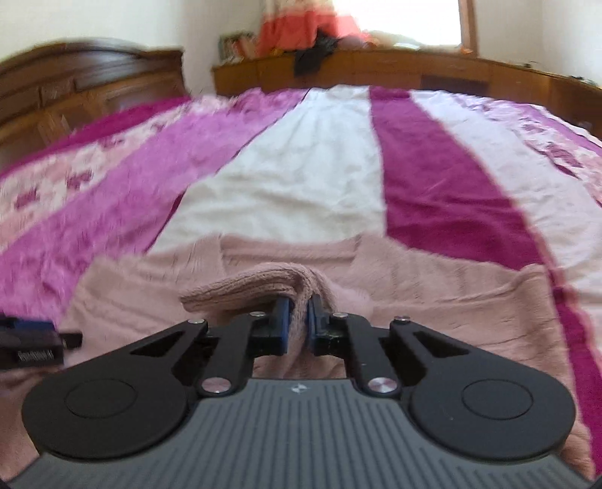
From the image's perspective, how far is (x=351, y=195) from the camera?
14.15 inches

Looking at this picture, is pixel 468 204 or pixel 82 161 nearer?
pixel 468 204

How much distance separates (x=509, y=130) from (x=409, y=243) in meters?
0.59

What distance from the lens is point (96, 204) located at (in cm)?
41.3

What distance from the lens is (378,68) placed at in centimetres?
182.0

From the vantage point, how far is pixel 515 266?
21.4 centimetres

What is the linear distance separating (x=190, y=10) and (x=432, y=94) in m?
2.00

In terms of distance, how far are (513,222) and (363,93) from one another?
96.4cm

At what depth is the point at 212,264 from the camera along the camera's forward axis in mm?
273

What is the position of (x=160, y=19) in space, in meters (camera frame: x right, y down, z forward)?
(-0.973, -1.490, 1.326)

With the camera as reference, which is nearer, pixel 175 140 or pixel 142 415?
pixel 142 415

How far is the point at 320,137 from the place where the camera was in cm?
58.2

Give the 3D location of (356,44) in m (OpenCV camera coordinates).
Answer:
(0.465, -1.588, 1.915)

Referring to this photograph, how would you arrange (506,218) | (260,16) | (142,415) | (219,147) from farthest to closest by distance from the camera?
(260,16) > (219,147) > (506,218) > (142,415)

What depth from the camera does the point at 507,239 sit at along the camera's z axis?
0.796ft

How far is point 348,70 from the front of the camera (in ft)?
6.15

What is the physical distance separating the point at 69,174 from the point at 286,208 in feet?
2.19

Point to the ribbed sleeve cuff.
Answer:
(263,283)
